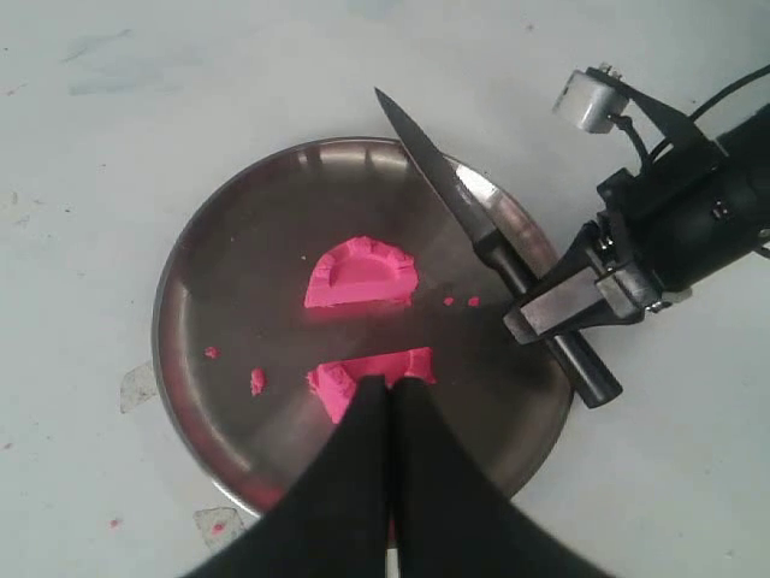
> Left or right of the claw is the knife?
Right
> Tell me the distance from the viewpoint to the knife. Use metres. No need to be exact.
About 0.33 meters
